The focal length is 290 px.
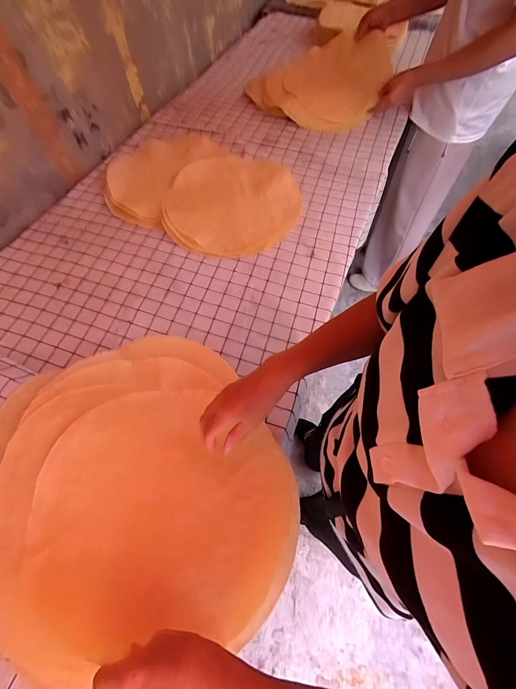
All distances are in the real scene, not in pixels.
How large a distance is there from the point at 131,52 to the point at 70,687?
4.702ft

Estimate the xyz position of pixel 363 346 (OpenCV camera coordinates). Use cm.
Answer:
(13.9, 0.3, 38.7)

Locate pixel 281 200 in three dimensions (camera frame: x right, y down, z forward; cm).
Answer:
(6.4, -38.5, 78.5)

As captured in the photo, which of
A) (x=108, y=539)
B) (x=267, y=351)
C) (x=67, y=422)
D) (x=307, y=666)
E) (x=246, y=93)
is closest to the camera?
(x=108, y=539)

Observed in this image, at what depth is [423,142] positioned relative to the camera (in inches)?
37.36

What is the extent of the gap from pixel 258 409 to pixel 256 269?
1.351 feet

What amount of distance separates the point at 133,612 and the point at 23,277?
0.704 m

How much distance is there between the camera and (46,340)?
0.613 m

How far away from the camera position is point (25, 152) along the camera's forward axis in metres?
0.750

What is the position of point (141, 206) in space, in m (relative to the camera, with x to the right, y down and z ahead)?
(-0.305, -0.364, 0.771)

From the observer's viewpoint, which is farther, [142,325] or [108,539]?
[142,325]

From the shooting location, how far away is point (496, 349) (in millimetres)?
155

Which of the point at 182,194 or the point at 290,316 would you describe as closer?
the point at 290,316

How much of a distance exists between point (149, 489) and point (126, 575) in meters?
0.101

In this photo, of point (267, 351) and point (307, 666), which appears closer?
point (267, 351)

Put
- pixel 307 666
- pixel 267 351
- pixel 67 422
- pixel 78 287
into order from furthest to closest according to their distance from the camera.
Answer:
pixel 307 666 > pixel 78 287 > pixel 267 351 > pixel 67 422

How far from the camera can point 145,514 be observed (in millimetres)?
412

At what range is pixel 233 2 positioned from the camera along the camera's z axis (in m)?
1.272

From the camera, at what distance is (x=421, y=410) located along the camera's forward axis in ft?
0.571

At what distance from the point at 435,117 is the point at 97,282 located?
1066 millimetres

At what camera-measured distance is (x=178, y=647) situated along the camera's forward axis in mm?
272

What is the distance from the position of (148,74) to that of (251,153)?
0.521 meters

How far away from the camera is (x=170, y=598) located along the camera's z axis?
36.3 cm
